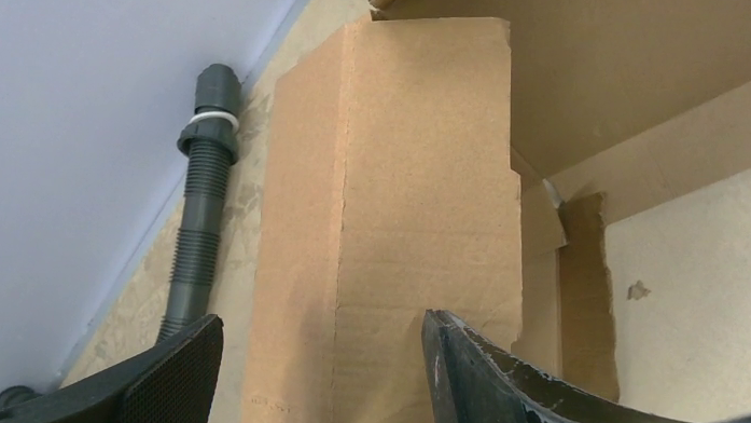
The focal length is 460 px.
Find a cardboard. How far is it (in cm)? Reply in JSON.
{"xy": [392, 239], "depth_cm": 16.7}
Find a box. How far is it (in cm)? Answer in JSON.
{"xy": [656, 87], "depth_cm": 30.2}
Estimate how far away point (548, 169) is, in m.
0.39
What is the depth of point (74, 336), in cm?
61.0
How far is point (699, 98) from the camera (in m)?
0.34
